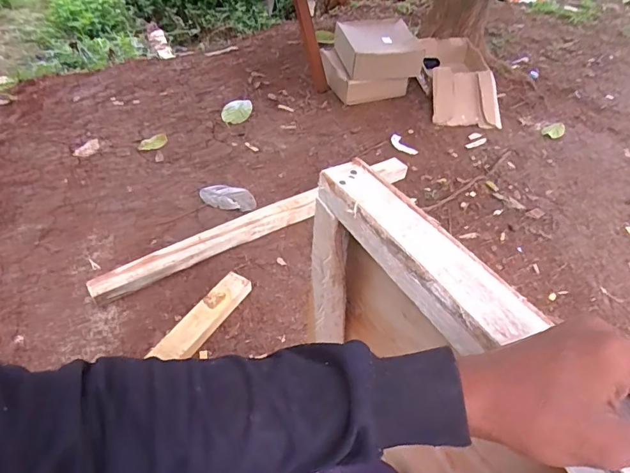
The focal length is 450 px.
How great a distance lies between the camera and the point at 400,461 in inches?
24.89

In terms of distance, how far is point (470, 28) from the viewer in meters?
1.86

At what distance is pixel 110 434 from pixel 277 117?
1.38 metres

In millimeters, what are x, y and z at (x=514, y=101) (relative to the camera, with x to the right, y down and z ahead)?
(756, -509, 1711)

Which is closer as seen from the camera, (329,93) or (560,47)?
(329,93)

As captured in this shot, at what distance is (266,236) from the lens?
1.12 metres

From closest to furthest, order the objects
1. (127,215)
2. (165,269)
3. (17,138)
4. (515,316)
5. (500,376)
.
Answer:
(500,376) → (515,316) → (165,269) → (127,215) → (17,138)

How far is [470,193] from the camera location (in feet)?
4.27

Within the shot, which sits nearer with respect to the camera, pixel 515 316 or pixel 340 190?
pixel 515 316

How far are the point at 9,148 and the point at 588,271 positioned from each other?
163.0cm

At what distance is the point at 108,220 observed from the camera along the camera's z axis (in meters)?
1.14

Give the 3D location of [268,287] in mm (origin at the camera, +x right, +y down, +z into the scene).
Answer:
(-105, 117, 1025)

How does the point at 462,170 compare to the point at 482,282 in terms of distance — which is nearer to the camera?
the point at 482,282

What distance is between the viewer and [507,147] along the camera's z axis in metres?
1.50

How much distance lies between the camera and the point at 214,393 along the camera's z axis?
285 millimetres

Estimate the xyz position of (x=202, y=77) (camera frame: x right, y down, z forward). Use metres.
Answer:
(-0.415, -0.584, 1.661)

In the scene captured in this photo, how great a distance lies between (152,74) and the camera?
67.54 inches

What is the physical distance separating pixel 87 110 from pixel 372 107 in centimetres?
97.0

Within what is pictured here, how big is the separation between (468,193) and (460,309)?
1021 millimetres

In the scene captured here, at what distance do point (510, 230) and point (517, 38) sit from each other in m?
1.45

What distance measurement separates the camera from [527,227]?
47.51 inches

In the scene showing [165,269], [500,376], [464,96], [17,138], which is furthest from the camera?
[464,96]

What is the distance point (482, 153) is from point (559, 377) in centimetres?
134.0
